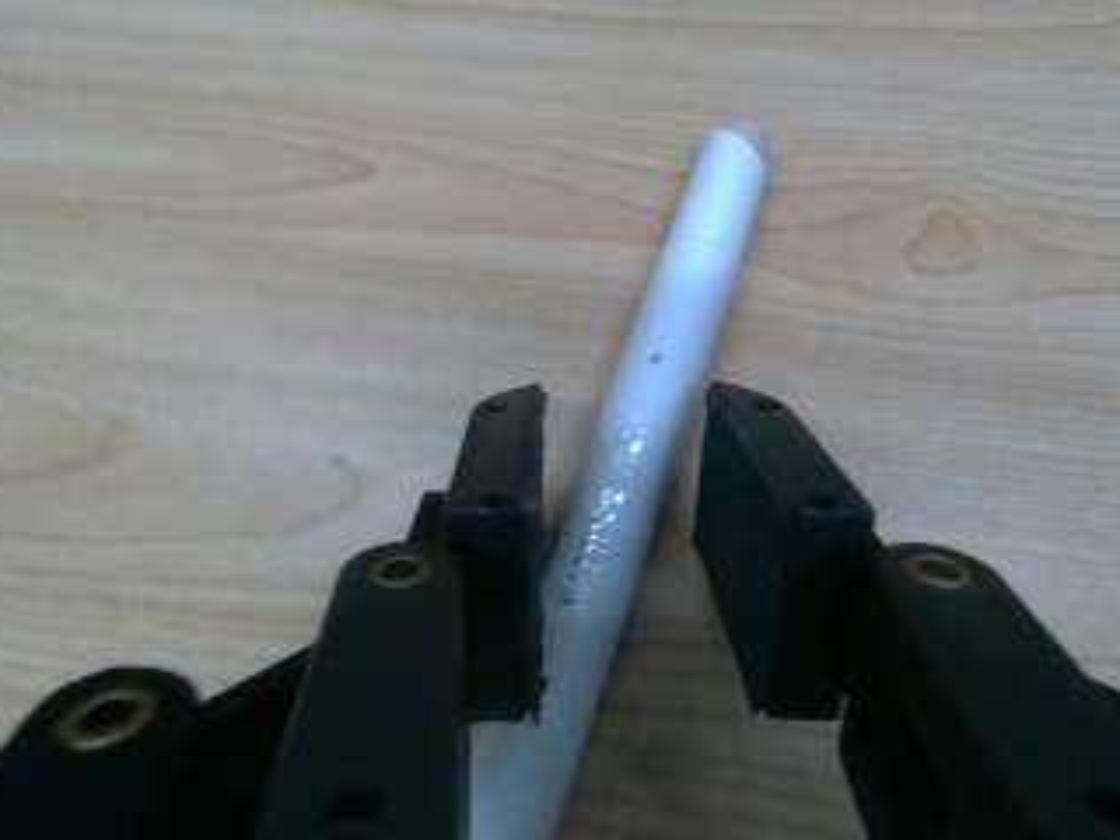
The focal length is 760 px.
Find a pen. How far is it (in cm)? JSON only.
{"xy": [645, 470], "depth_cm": 9.7}
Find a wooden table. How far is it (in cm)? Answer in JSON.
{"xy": [71, 264], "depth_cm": 14.1}
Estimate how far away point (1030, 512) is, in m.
0.109
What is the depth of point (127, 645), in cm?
10.8
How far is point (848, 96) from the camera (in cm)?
14.7
